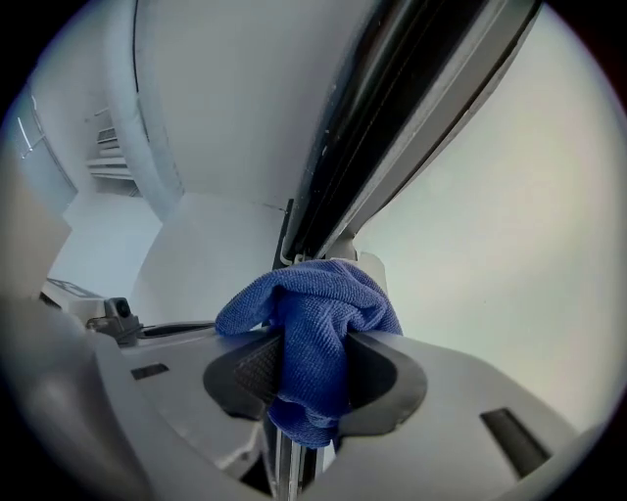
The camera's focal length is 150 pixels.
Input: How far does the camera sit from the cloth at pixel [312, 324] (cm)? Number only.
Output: 8.2
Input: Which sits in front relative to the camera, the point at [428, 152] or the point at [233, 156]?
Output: point at [428, 152]
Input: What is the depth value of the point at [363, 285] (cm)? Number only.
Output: 9.5
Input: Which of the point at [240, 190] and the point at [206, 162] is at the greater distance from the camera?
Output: point at [240, 190]
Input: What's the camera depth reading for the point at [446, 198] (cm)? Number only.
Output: 9.4
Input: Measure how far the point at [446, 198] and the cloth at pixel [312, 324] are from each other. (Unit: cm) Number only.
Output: 14.0
